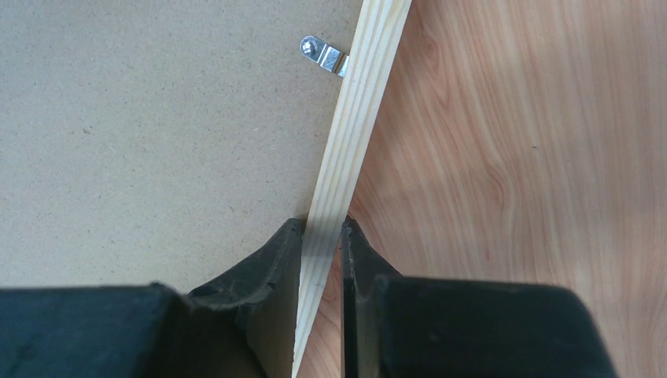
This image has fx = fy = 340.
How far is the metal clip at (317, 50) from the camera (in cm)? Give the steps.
Real size ~ 1.9 cm
Edges: (301, 41), (345, 67)
Apparent size = sqrt((345 - 301)**2 + (67 - 41)**2) = 51 px
Depth = focal length * real size / apparent size = 340 * 1.9 / 51 = 12.7 cm
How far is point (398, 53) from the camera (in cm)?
12.4
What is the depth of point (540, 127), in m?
0.125
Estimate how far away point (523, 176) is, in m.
0.133
